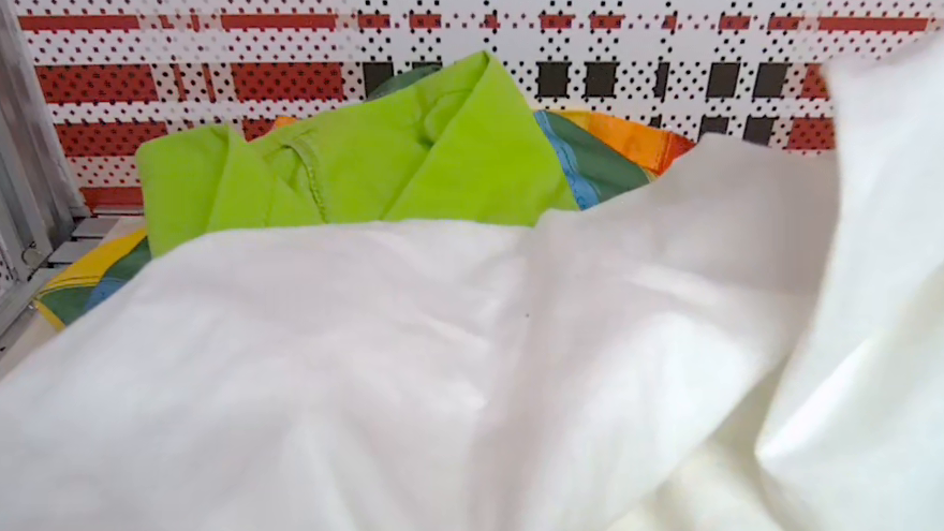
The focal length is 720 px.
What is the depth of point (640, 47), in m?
0.45
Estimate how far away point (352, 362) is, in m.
0.17
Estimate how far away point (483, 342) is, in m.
0.20
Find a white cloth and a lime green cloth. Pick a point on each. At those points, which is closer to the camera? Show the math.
White cloth: at (669, 413), depth ≈ 17.0 cm
Lime green cloth: at (441, 149), depth ≈ 32.0 cm
Compare the depths: 17.0 < 32.0
Closer: white cloth
